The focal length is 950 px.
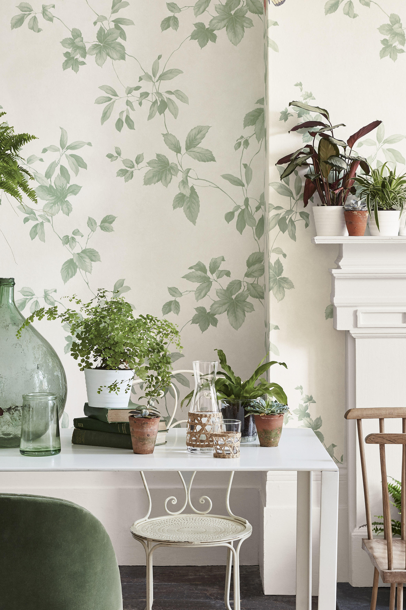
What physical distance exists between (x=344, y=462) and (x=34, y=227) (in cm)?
151

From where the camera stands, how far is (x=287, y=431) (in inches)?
110

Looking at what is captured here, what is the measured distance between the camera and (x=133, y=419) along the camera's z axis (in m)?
2.40

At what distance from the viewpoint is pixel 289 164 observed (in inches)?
137

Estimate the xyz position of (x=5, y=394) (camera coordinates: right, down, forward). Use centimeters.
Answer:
(-51, 23, 245)

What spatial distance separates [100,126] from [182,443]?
1645 millimetres

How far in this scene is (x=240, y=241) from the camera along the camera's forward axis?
12.4 feet

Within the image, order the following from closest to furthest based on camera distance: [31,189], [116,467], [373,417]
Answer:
[116,467] → [373,417] → [31,189]

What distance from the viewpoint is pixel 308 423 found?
355 cm

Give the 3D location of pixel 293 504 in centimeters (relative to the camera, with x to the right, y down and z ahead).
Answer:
(33, 73, 352)

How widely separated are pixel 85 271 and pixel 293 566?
1.37 m

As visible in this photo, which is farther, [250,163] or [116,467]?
[250,163]

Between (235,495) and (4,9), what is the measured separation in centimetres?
213

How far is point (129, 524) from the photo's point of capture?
3778mm

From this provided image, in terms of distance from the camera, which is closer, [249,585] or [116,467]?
[116,467]

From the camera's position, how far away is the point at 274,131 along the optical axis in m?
3.49

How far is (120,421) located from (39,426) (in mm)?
233

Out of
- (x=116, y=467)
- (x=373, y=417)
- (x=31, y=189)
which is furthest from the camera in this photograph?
(x=31, y=189)

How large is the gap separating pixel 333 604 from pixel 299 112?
6.04 ft

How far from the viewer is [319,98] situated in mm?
3472

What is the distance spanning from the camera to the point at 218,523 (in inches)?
113

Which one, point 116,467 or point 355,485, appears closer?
point 116,467

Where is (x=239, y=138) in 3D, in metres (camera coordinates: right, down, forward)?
(0.15, -0.67, 3.76)
